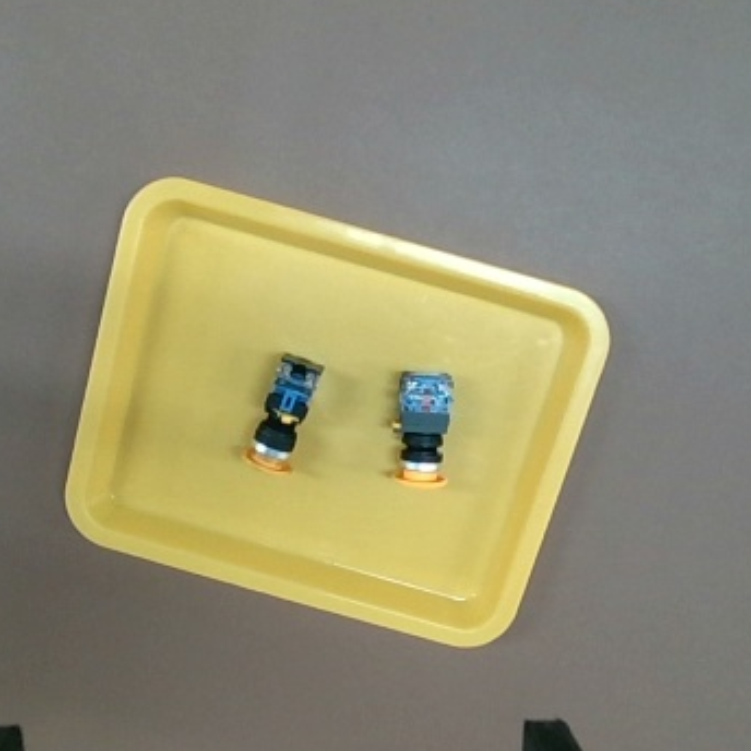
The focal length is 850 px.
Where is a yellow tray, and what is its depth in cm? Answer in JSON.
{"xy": [230, 282], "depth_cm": 59.1}
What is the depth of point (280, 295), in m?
0.591
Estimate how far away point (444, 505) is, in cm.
61.3
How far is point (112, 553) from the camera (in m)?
0.638
